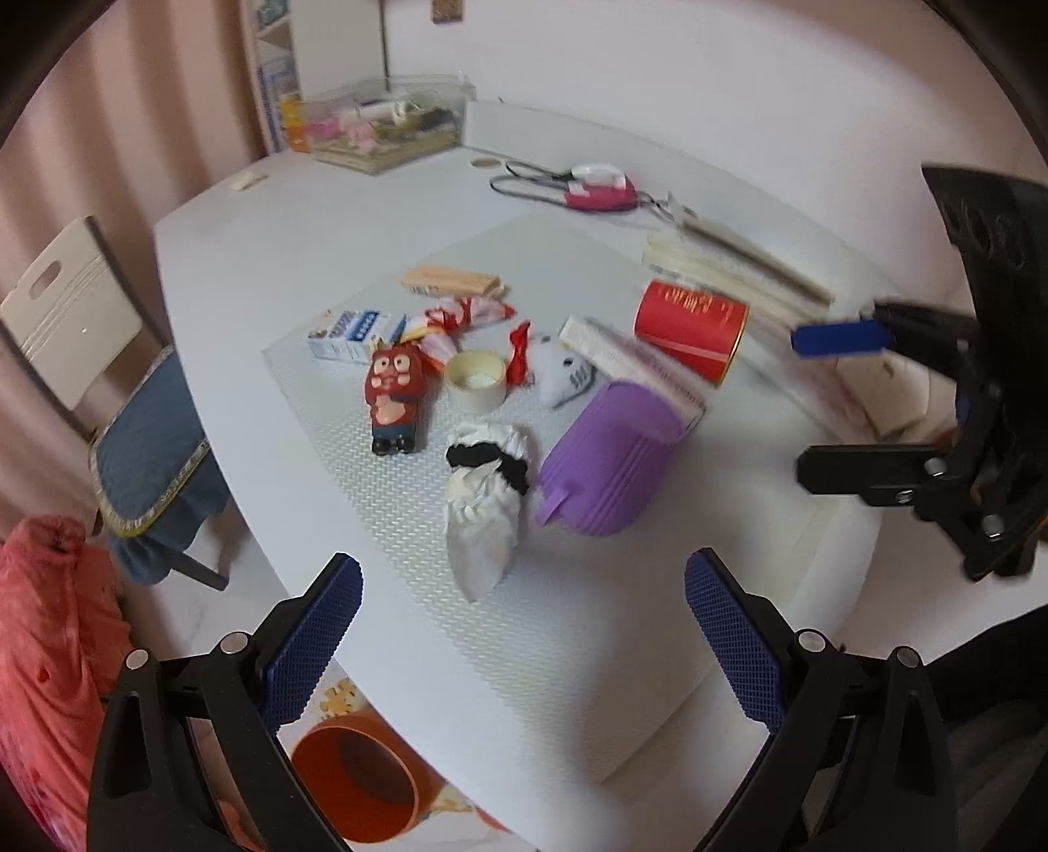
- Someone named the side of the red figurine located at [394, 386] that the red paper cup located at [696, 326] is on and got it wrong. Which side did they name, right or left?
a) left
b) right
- a) left
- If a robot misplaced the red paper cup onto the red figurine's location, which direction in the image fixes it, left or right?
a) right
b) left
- a) right
